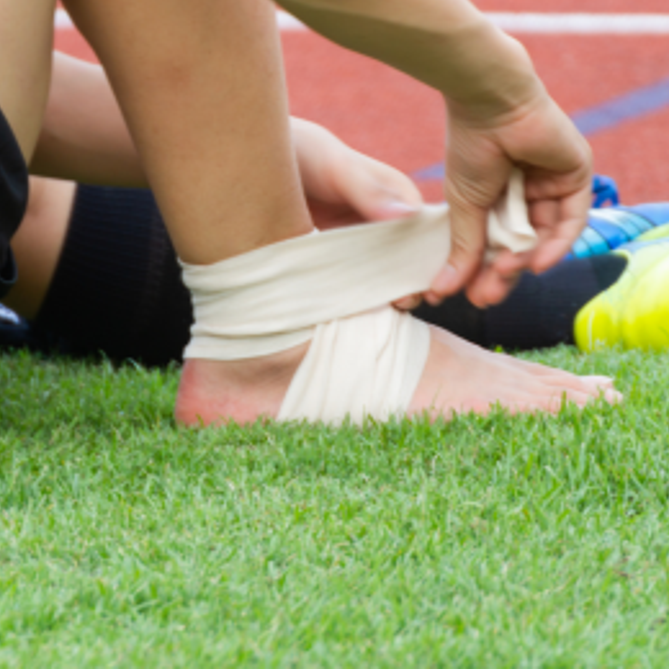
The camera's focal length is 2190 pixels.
Q: From the image, estimate how long the bandage wrapped around ankle seen at <338, 307> really is. Measure in metres.
A: 0.198
Q: At what distance from the camera does the bandage wrapped around ankle seen at <338, 307> appear? Measure in metres.
A: 1.189
